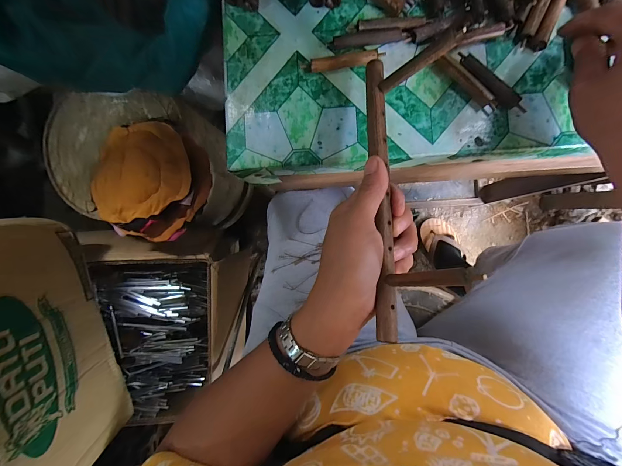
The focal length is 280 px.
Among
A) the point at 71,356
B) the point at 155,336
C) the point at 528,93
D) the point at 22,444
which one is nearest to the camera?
the point at 528,93

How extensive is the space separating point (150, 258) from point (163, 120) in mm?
235

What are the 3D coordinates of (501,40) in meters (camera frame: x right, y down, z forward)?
(0.181, -0.182, 0.264)

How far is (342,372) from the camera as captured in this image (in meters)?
0.30

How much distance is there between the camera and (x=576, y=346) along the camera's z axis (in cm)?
31.6

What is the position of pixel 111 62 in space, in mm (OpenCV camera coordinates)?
(-204, -175, 286)

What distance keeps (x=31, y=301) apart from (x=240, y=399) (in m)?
0.31

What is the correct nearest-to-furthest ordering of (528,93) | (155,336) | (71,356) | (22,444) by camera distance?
(528,93), (22,444), (71,356), (155,336)

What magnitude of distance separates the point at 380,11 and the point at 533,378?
424 millimetres

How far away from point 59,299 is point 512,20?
61.5 cm

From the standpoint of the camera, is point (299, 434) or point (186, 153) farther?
point (186, 153)

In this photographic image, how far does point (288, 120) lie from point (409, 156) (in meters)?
0.12

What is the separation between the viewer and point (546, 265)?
1.237 feet

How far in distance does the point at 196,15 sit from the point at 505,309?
1.640 feet

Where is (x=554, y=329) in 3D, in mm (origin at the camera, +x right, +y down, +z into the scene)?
(285, 113, 327)

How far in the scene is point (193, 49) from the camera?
12.04 inches

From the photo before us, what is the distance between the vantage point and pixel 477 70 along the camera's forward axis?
0.26 m

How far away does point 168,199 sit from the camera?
16.63 inches

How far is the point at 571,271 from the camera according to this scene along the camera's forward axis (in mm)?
351

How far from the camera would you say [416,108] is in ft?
0.88

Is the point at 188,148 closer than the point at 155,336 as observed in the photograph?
Yes

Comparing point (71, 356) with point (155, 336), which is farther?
point (155, 336)

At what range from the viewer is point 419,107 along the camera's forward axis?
0.27 meters
